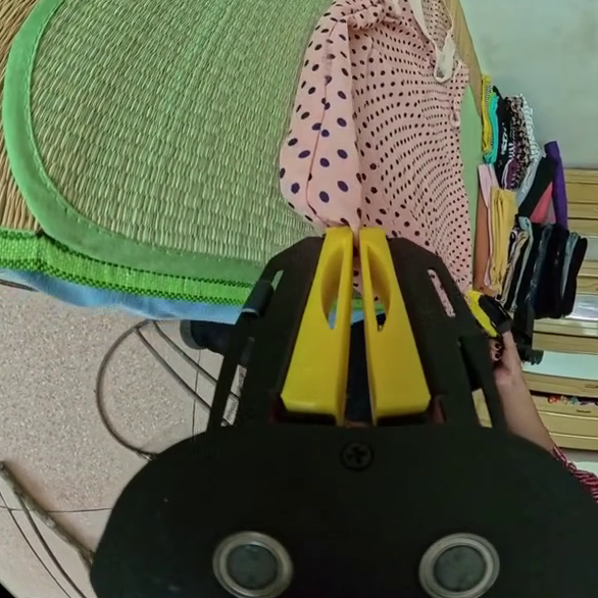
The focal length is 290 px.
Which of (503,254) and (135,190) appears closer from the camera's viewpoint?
(135,190)

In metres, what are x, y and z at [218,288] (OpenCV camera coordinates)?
(-0.062, -0.007, 0.221)

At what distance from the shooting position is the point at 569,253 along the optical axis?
106.7 cm

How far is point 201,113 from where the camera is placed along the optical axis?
0.179 m

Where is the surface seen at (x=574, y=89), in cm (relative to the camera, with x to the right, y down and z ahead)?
(141.5, -104.4, 73.9)

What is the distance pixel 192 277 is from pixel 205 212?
4.7 centimetres

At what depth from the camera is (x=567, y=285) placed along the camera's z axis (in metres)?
1.090

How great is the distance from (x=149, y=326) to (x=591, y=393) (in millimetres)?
2543

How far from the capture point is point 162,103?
0.157 metres

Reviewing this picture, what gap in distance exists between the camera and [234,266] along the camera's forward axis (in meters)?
0.227

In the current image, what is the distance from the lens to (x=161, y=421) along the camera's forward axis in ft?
3.179

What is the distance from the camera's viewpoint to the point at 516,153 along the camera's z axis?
934 mm

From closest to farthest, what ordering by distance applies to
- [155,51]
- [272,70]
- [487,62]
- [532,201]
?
1. [155,51]
2. [272,70]
3. [487,62]
4. [532,201]

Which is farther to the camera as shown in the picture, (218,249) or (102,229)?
(218,249)

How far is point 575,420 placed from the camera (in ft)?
4.449

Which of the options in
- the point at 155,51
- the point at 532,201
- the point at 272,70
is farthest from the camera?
the point at 532,201

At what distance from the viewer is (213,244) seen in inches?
8.27

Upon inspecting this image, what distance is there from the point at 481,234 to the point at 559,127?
1.187 m

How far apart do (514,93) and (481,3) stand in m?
0.640

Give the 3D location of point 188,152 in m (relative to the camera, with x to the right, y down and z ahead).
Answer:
(-0.083, -0.098, 0.180)

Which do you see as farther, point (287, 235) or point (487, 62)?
point (487, 62)

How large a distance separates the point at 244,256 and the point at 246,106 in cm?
12.6

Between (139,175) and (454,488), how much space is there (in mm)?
208
